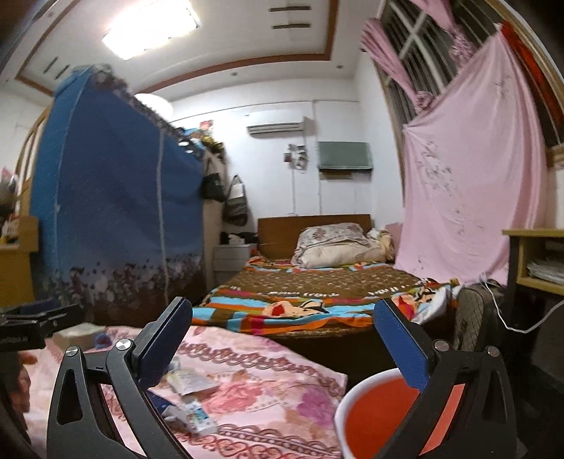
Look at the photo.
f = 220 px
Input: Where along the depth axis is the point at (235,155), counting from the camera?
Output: 2.82 metres
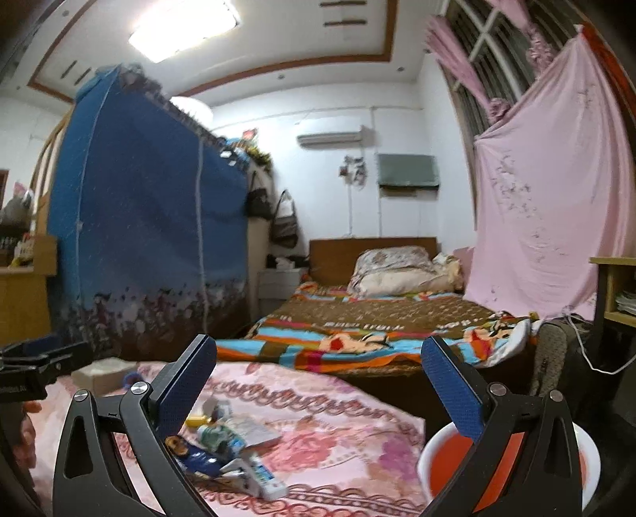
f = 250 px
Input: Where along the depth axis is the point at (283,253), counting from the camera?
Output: 2.76 metres
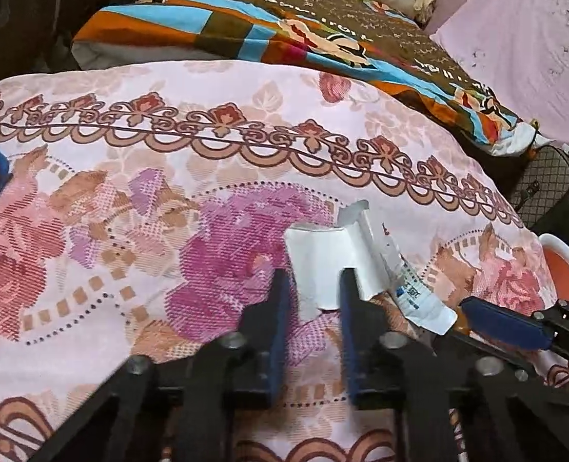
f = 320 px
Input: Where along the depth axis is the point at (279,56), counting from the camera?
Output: 0.47 metres
